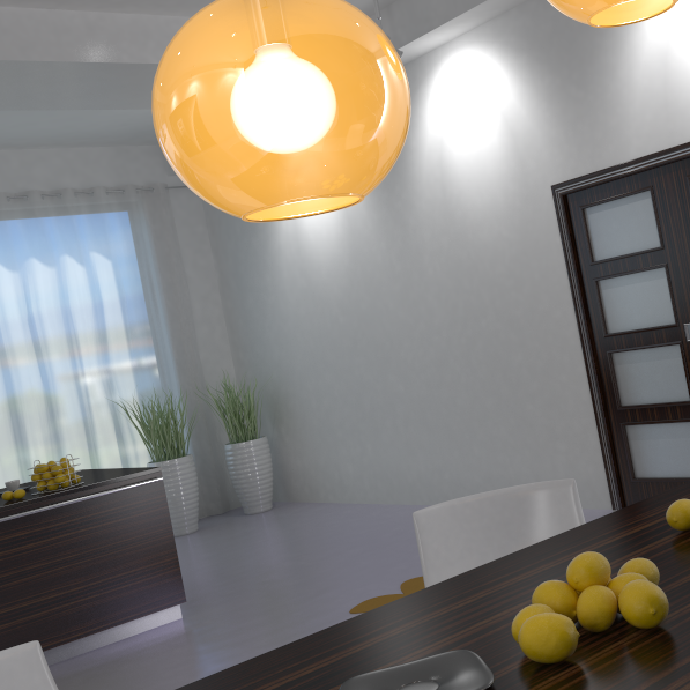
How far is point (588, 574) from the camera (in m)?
1.73
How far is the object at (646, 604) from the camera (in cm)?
166.9
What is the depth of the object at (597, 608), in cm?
170.2
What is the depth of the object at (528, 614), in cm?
167.4
